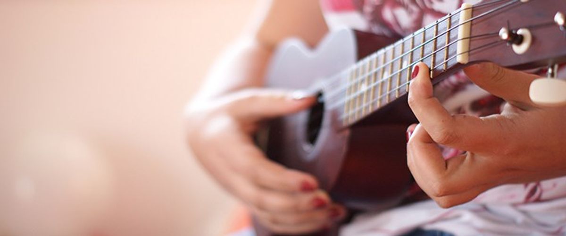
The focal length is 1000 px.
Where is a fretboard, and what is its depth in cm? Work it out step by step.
Position in the image: (394, 70)
Edges: (330, 108), (470, 9)
Size in pixels = sqrt((470 - 330)**2 + (108 - 9)**2) = 171 px
Actual size ~ 17.0 cm
Distance = focal length * actual size / size in pixels = 1000 * 17.0 / 171 = 99.4 cm
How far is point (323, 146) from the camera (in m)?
1.19
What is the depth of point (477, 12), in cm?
86.2
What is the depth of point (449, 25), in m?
0.89
